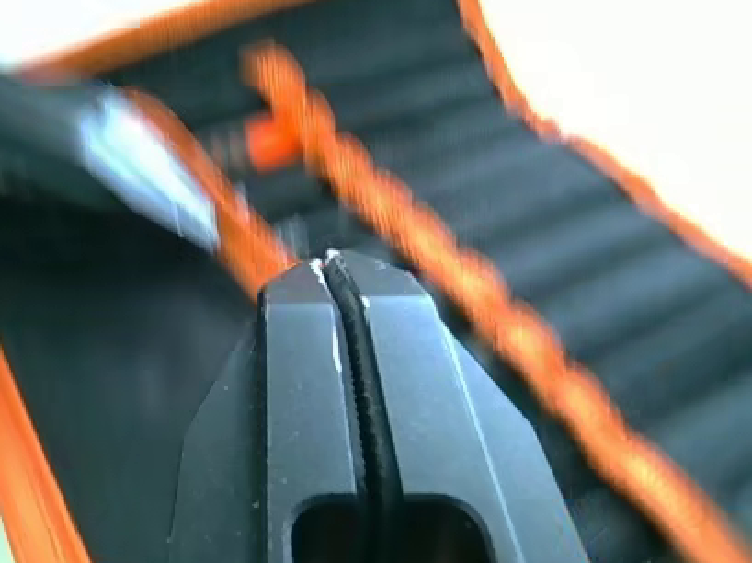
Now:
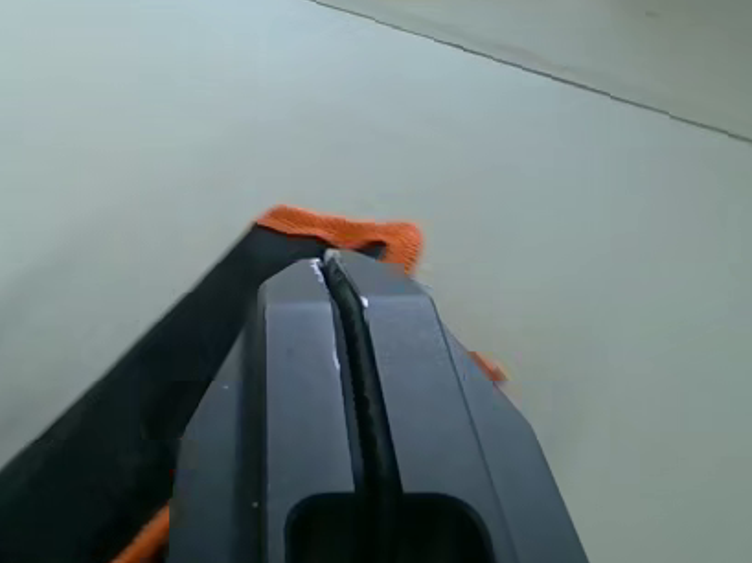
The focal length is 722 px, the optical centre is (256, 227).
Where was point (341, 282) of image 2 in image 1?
on the gripper
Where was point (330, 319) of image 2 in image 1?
on the gripper
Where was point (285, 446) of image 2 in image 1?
on the gripper
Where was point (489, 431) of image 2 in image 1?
on the gripper
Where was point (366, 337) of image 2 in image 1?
on the gripper
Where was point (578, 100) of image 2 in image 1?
out of view
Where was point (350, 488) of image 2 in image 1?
on the gripper
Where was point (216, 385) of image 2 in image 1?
on the gripper
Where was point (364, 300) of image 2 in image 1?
on the gripper
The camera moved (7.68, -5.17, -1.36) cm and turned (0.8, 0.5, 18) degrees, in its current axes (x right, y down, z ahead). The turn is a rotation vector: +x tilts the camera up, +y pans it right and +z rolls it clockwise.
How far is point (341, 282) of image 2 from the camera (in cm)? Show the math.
Same point in image 1: it moves with the camera, so can't triangulate
Depth: about 8.2 cm
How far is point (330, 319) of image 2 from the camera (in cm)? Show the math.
Same point in image 1: it moves with the camera, so can't triangulate
Depth: about 7.5 cm
